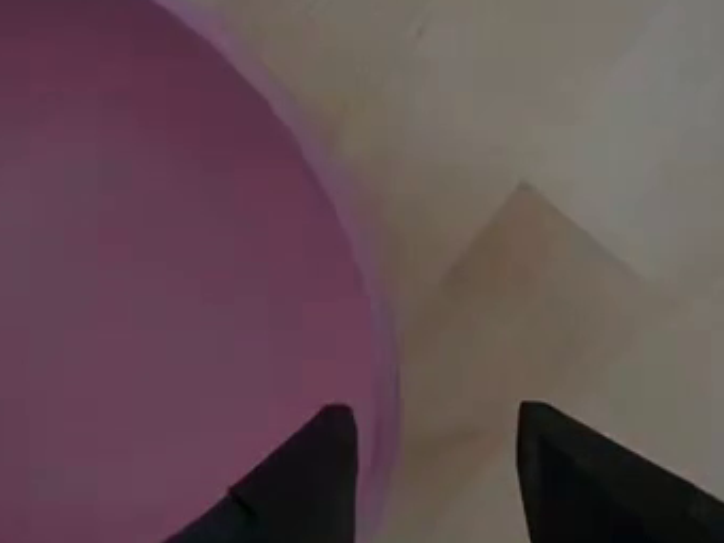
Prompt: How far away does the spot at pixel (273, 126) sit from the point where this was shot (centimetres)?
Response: 17.3 centimetres

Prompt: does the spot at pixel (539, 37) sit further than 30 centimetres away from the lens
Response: No

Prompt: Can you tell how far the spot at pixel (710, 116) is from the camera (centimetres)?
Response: 17.0 centimetres

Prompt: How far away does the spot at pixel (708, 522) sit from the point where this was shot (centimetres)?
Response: 6.4 centimetres

